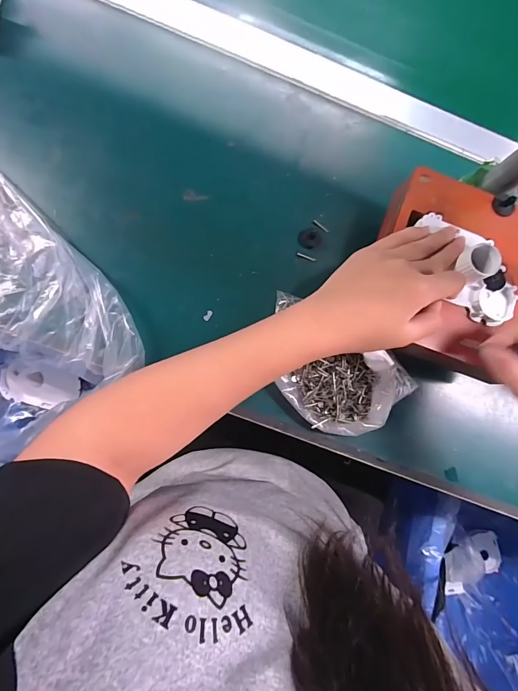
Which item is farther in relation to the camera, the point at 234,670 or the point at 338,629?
the point at 338,629

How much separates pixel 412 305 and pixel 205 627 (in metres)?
0.24

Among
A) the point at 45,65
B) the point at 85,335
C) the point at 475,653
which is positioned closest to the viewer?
the point at 85,335

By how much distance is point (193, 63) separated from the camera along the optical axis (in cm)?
37.0

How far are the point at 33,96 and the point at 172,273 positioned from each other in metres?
0.23

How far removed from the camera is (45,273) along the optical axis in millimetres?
330

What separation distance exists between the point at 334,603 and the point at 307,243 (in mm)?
310

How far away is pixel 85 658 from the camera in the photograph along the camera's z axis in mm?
168

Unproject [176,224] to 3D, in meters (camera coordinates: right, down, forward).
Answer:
(-0.083, -0.122, 0.359)

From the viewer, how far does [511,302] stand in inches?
11.82

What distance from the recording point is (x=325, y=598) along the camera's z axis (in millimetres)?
245

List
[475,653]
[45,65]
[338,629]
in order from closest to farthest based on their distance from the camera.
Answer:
[338,629] → [45,65] → [475,653]

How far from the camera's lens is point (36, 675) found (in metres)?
0.15

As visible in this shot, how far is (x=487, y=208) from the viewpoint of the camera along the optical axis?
0.31 metres

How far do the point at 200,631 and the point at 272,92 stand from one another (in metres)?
0.46

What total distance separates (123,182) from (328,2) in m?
0.31

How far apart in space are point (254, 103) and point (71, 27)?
20.5cm

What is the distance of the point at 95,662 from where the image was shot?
16.7cm

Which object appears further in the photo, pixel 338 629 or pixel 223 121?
pixel 223 121

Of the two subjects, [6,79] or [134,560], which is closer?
[134,560]

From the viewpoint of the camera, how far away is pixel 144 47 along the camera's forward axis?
371 millimetres

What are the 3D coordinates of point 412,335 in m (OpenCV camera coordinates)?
(0.116, -0.007, 0.268)

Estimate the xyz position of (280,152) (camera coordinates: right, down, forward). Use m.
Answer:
(0.023, -0.204, 0.377)
